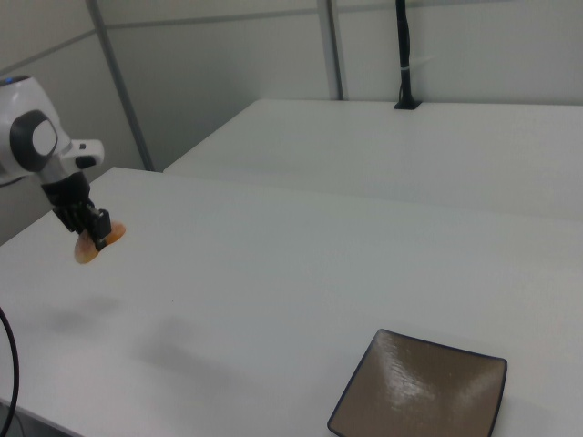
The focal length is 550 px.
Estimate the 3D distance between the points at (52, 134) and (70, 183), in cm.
12.0
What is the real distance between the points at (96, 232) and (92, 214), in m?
0.04
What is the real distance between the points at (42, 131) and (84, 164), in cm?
11.9
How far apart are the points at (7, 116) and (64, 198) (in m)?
0.19
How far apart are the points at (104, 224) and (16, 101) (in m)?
0.28
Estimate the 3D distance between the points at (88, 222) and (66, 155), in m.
0.16
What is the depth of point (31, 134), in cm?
84.3
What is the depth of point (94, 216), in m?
1.03
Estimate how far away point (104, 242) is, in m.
1.09
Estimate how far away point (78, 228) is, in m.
1.08
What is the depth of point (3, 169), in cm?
84.3
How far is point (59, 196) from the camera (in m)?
0.99
